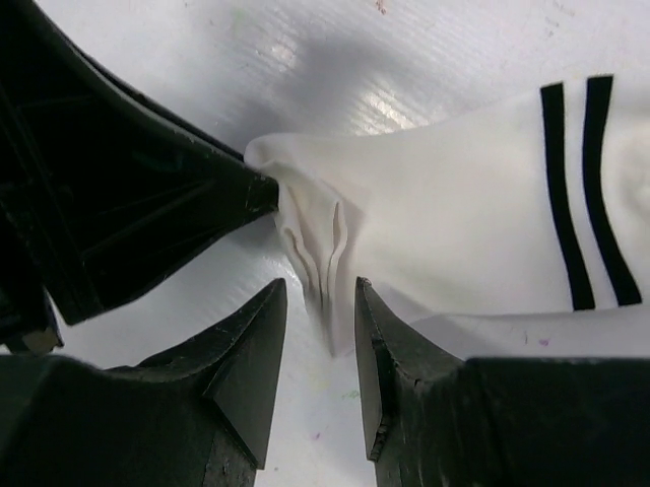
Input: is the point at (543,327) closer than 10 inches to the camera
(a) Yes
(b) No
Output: a
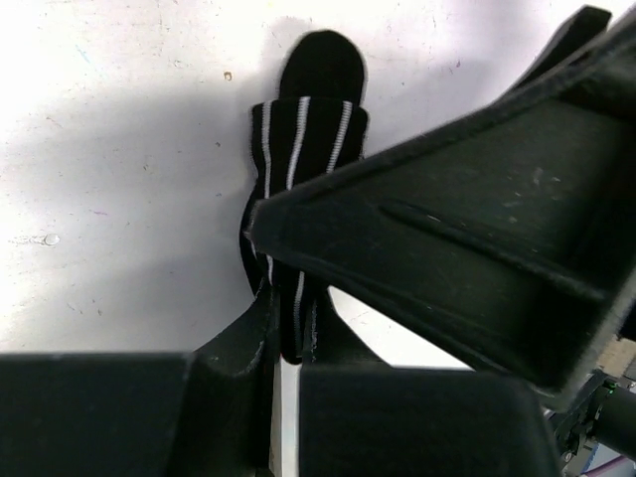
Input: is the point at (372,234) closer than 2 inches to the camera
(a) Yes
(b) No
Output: b
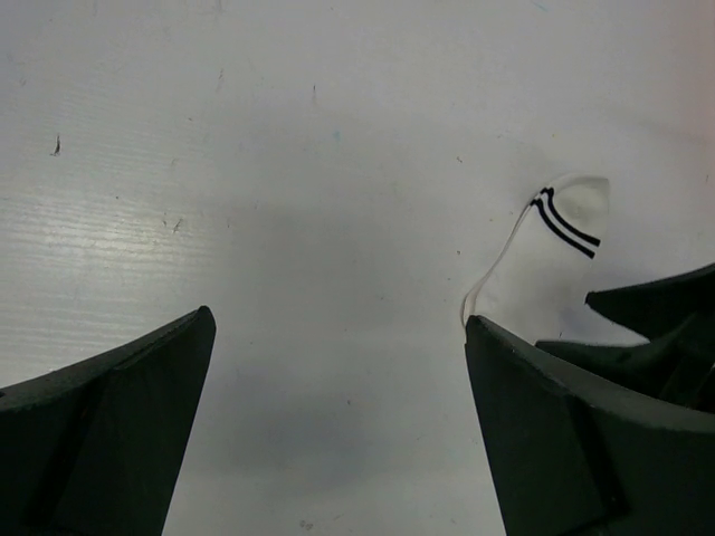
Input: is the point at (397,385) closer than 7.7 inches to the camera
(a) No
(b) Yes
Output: a
